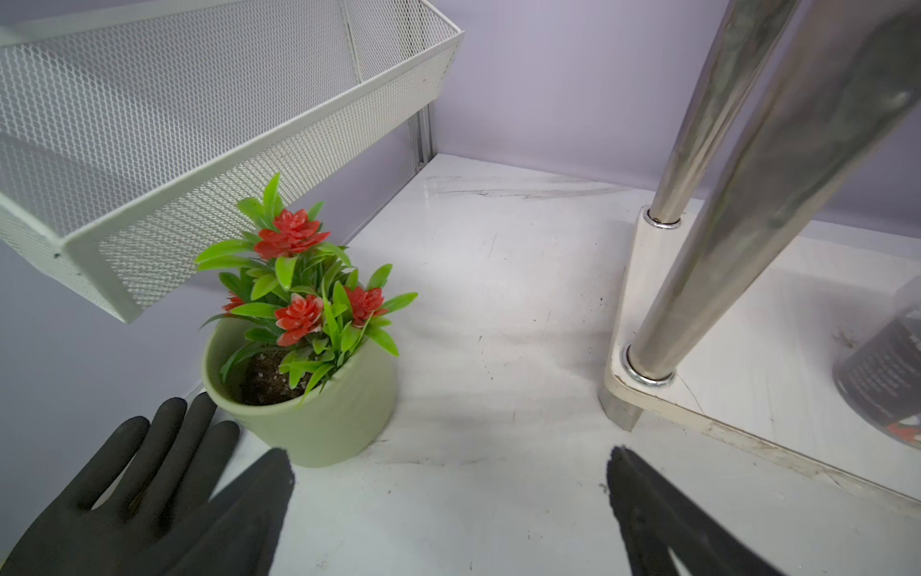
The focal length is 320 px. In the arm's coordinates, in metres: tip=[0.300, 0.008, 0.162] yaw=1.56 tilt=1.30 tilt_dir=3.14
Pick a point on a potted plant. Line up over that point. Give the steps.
Potted plant: pixel (299, 370)
Where the gripper would land: (460, 566)
Offset right in the image ≈ -0.079 m
Offset up in the image ≈ 0.057 m
Image right, in the arm's axes = (cos(yaw), sin(yaw)) = (cos(1.56), sin(1.56)) = (0.011, 1.000)
Image up, in the arm's axes = (-sin(yaw), cos(yaw)) = (-1.000, 0.011)
Move = offset right × image right + offset up × image up = -0.079 × (0.011, 1.000) + 0.057 × (-1.000, 0.011) = (-0.058, -0.078) m
New position = tip + move = (0.300, 0.008) + (-0.058, -0.078) = (0.242, -0.070) m
Length of the move = √((-0.058)² + (-0.078)²) = 0.097 m
Lined up already (within 0.02 m)? 0.097 ≥ 0.02, so no
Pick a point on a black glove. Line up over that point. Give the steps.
Black glove: pixel (78, 541)
Where the gripper would land: (460, 566)
Offset right in the image ≈ -0.219 m
Offset up in the image ≈ 0.009 m
Image right, in the arm's axes = (cos(yaw), sin(yaw)) = (cos(1.56), sin(1.56)) = (0.011, 1.000)
Image up, in the arm's axes = (-sin(yaw), cos(yaw)) = (-1.000, 0.011)
Move = offset right × image right + offset up × image up = -0.219 × (0.011, 1.000) + 0.009 × (-1.000, 0.011) = (-0.011, -0.219) m
New position = tip + move = (0.300, 0.008) + (-0.011, -0.219) = (0.289, -0.211) m
Length of the move = √((-0.011)² + (-0.219)²) = 0.219 m
Lined up already (within 0.02 m)? 0.219 ≥ 0.02, so no
